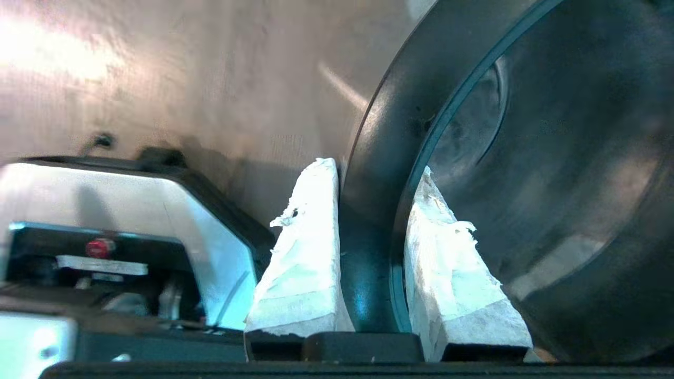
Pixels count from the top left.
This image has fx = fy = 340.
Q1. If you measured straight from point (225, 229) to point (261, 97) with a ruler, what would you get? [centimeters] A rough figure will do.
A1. 32 cm

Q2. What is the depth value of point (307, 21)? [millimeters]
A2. 679 mm

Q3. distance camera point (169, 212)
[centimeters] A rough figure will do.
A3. 50 cm

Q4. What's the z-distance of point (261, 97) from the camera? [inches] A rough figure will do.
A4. 28 in

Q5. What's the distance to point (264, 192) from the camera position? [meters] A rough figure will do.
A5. 0.75 m

